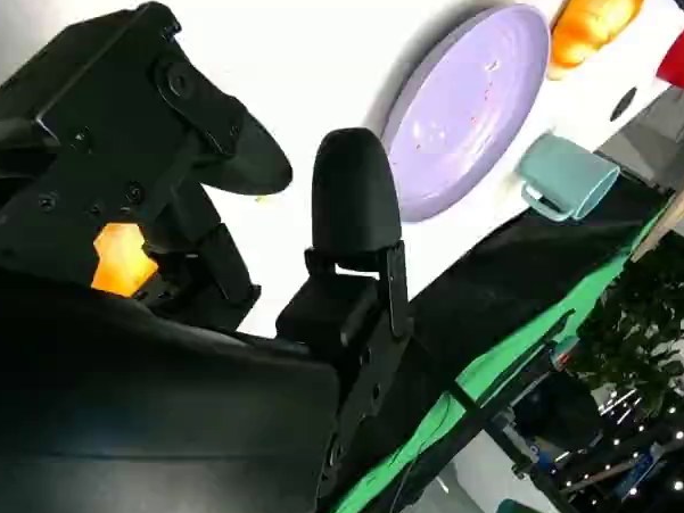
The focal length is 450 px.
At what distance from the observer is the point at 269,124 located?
10.22 inches

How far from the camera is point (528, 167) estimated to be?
0.559 m

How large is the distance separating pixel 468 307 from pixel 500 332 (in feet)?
0.285

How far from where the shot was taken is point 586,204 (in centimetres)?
56.1

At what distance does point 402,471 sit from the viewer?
951 mm

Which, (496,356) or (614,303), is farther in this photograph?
(614,303)

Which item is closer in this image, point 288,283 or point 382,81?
point 382,81

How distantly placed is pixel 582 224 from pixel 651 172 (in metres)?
1.171

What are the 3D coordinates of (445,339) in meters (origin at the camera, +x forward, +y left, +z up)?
(0.910, -0.213, -0.171)

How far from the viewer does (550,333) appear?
1123 millimetres

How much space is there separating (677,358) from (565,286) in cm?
368.7

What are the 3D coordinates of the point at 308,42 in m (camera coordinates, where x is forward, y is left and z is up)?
(0.242, 0.018, 0.115)

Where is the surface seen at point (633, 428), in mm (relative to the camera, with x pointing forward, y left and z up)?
(4696, -3157, -1867)

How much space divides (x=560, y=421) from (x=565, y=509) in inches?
103.12

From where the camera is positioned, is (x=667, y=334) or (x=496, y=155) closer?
(x=496, y=155)

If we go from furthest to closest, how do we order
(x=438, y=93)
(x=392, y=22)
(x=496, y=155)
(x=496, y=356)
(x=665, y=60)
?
(x=496, y=356) > (x=665, y=60) > (x=496, y=155) > (x=438, y=93) > (x=392, y=22)

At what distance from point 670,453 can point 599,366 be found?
172.9cm

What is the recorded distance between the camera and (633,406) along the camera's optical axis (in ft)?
13.801

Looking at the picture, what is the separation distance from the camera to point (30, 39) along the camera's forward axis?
16.7 cm

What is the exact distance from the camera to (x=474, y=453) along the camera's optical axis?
1.421 metres

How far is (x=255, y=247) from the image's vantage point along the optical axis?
323 mm

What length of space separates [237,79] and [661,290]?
4195 mm

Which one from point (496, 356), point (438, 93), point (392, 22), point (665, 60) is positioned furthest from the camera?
point (496, 356)
